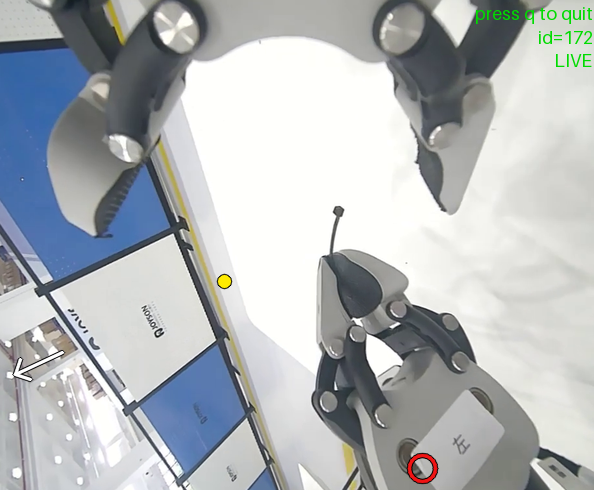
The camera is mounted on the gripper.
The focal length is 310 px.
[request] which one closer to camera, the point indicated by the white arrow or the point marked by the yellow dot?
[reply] The point marked by the yellow dot.
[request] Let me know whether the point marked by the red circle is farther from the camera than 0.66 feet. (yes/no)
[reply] No.
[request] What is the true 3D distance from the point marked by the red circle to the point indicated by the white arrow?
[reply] 20 feet.
